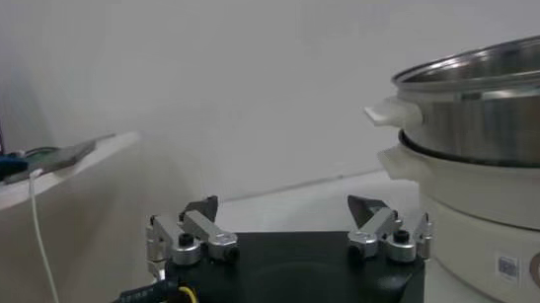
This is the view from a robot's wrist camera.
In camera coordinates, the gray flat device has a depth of 43.6 centimetres.
